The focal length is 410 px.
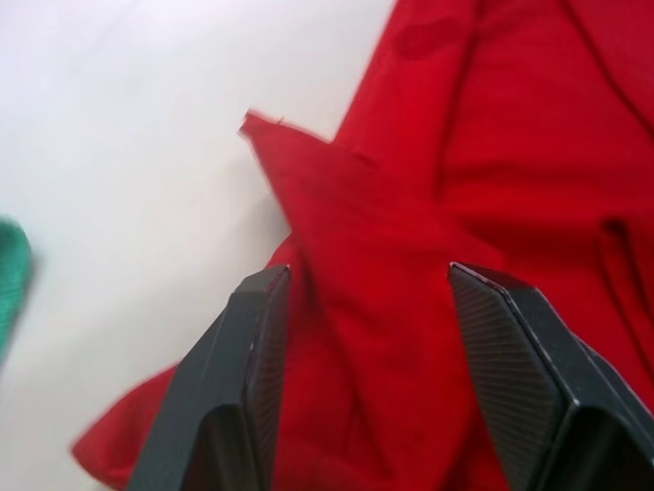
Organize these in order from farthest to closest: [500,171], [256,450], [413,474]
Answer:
1. [500,171]
2. [413,474]
3. [256,450]

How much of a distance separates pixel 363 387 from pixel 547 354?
0.05 meters

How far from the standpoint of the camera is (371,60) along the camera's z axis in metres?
0.23

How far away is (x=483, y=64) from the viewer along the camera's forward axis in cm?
20.6

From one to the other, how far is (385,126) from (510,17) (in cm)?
12.9

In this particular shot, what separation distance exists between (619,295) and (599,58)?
0.14 m

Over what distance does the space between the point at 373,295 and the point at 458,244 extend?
35 millimetres

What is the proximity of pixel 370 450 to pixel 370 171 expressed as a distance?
9.0 centimetres

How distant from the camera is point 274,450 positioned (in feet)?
0.23

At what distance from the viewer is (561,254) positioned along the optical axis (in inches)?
5.11

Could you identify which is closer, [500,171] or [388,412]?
[388,412]

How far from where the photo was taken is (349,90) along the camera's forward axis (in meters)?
0.23

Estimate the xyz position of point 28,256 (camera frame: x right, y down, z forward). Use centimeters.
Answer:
(-13.4, 0.5, 18.0)

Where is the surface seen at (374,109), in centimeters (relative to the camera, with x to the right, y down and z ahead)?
(2.1, -5.9, 17.9)

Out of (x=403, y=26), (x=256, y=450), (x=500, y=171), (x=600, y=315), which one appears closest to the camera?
(x=256, y=450)

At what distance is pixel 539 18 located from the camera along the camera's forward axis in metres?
0.23

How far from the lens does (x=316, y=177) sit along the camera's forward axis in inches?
5.30

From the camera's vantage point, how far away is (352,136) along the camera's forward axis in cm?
17.5

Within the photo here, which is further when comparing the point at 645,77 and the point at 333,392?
the point at 645,77

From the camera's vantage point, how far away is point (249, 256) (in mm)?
170

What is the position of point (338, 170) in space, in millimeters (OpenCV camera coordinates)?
(4, -26, 139)

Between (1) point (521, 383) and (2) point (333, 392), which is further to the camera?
(2) point (333, 392)

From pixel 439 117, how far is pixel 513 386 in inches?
5.00
